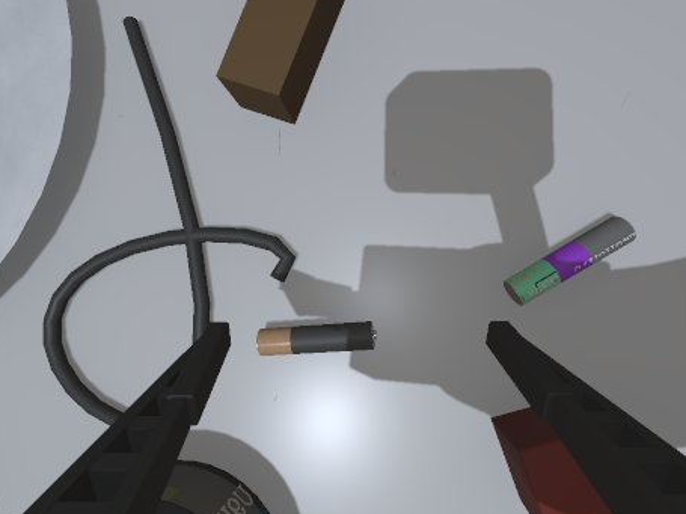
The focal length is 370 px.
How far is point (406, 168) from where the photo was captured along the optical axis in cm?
14.9

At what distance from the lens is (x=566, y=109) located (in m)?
0.143

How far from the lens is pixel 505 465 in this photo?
0.135m

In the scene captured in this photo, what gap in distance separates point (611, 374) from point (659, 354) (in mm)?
17

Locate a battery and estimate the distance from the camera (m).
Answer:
[315, 338], 0.136 m

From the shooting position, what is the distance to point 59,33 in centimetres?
15.5

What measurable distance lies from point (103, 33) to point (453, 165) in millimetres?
173

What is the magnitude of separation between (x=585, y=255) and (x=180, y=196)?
0.154 metres

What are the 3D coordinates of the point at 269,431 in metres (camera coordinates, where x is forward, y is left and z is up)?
(0.145, 0.029, -0.069)

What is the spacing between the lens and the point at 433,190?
146mm

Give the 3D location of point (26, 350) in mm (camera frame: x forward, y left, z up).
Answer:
(161, 142, -42)

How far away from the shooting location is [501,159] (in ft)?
0.474

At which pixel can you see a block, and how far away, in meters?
(554, 483), 0.106 meters

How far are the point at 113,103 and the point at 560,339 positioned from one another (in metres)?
0.212

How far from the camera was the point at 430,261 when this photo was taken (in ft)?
0.473

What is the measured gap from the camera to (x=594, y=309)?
0.136 meters
